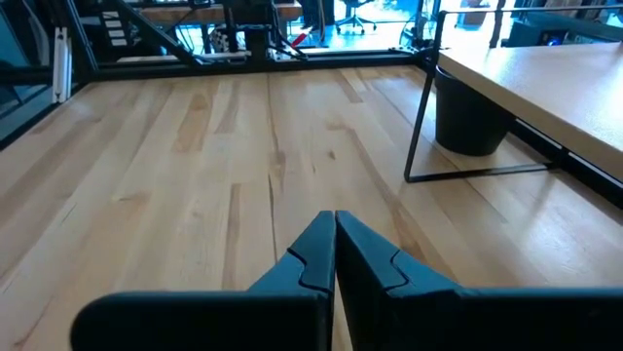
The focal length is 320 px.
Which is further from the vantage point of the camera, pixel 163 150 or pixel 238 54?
pixel 238 54

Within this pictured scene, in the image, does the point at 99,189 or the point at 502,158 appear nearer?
the point at 99,189

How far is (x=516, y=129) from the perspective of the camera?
45.7 cm

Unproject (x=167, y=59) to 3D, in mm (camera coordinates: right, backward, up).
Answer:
(-324, -720, 258)

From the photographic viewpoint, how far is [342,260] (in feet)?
0.29

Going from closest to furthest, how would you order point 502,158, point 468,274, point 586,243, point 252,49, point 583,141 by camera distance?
point 583,141 < point 468,274 < point 586,243 < point 502,158 < point 252,49

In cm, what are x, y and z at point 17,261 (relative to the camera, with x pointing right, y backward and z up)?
(-25.7, -27.6, -7.8)

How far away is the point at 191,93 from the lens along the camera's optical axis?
1.983ft

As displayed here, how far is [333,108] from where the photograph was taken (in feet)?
1.77

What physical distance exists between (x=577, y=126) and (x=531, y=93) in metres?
0.05

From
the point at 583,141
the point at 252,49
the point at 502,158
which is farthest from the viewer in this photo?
the point at 252,49

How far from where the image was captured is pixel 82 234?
0.993 feet

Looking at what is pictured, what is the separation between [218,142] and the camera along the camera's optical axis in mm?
446

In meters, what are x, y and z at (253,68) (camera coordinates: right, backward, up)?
(-0.125, -0.706, 0.232)

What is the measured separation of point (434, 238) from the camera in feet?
0.97

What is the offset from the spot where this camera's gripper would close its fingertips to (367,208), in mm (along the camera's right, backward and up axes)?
(50, -223, -18)

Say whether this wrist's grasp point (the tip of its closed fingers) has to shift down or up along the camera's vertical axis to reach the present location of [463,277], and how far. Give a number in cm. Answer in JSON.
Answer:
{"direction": "down", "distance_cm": 6.7}

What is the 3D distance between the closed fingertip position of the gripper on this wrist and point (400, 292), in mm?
54

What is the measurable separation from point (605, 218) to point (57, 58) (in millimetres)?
860

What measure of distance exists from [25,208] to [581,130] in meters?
0.48

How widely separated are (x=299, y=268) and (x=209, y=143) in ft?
1.33

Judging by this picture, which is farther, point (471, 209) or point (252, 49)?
point (252, 49)

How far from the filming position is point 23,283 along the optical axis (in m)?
0.26

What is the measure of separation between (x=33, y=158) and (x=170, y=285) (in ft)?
1.05

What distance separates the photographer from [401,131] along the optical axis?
47.3 cm

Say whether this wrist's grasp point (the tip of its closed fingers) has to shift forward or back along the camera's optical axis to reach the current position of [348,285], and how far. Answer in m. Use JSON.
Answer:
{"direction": "back", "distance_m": 0.026}

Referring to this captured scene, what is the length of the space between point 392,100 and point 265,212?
349 mm
